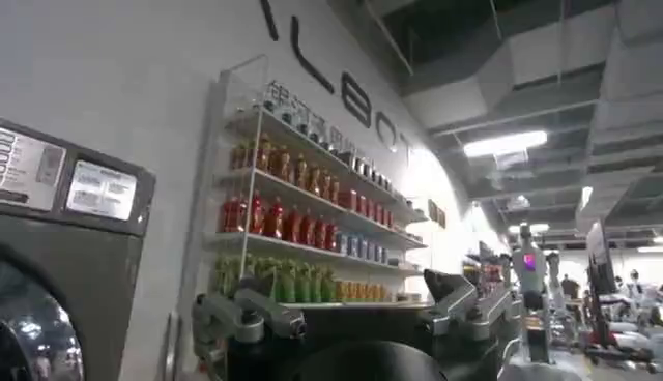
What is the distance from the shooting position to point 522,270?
3.349 metres

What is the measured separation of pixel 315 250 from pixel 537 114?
4733mm

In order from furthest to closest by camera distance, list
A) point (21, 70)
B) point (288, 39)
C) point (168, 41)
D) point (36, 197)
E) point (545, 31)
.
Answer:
1. point (545, 31)
2. point (288, 39)
3. point (168, 41)
4. point (21, 70)
5. point (36, 197)

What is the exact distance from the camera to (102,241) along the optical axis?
0.606 meters

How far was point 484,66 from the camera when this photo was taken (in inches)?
169.57

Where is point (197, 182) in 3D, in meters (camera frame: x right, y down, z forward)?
(-0.742, -0.078, 1.839)

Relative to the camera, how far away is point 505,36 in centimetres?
420.4

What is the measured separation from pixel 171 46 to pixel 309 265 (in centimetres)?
145.6

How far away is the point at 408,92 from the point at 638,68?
8.562 feet

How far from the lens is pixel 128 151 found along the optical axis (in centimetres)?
154.1

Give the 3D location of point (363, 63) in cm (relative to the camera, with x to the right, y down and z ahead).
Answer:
(31.3, -151.8, 389.4)

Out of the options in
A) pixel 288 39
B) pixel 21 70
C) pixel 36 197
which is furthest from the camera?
pixel 288 39

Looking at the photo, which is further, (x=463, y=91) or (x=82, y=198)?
(x=463, y=91)

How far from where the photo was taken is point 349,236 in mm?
2794

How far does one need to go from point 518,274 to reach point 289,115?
2.791 metres

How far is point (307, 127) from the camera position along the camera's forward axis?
82.48 inches

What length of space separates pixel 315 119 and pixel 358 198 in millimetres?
786

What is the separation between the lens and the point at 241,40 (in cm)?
224.7

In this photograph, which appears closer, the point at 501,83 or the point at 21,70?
the point at 21,70

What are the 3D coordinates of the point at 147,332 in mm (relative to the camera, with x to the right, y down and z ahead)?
(-831, 599, 1505)

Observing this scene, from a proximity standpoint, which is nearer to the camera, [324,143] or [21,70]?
[21,70]

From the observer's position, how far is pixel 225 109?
76.40 inches

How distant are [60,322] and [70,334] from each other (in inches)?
1.05
